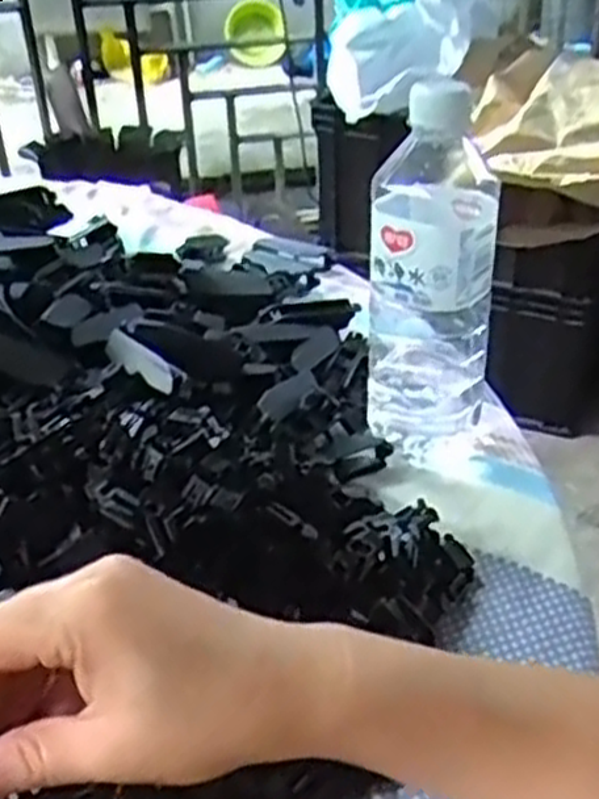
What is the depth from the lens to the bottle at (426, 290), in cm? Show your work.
Edges: (435, 78), (431, 446)
Actual size across the line of sight: about 20.1 cm
Size in pixels = sqrt((435 - 431)^2 + (446 - 78)^2) = 368 px
Focal length: about 950 px
Distance from the camera = focal length * actual size / size in pixels = 950 * 20.1 / 368 = 51.9 cm
